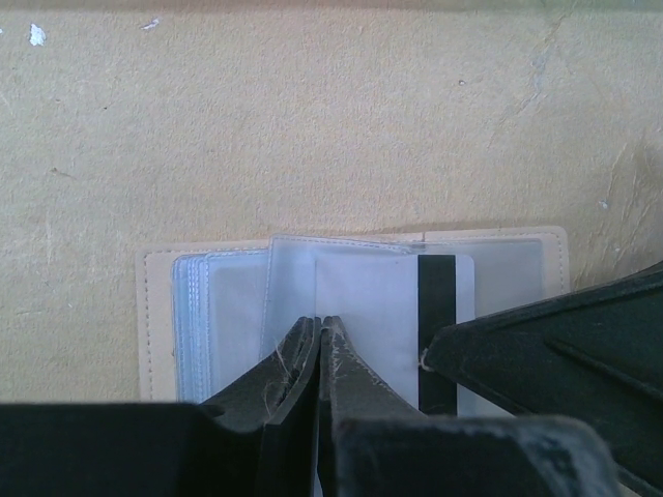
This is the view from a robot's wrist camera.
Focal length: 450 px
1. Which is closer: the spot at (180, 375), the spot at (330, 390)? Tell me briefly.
The spot at (330, 390), I think.
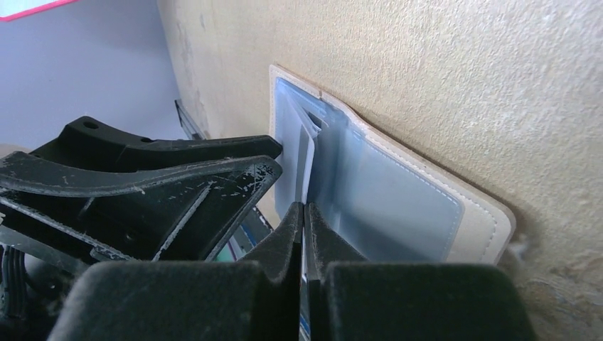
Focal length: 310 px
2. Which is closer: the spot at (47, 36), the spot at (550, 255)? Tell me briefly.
The spot at (550, 255), I think.
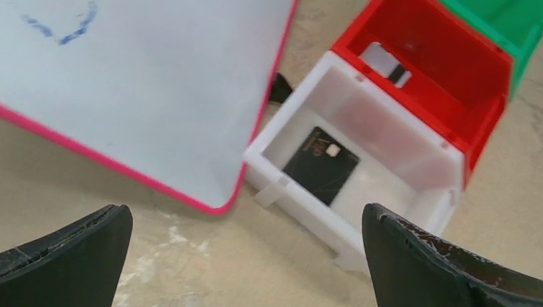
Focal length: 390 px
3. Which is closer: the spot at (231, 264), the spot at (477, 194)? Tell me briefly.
The spot at (231, 264), I think.
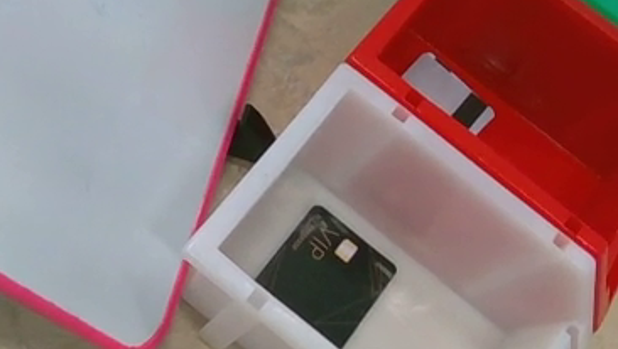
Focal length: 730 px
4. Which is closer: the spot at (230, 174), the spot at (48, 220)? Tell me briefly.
The spot at (48, 220), I think.
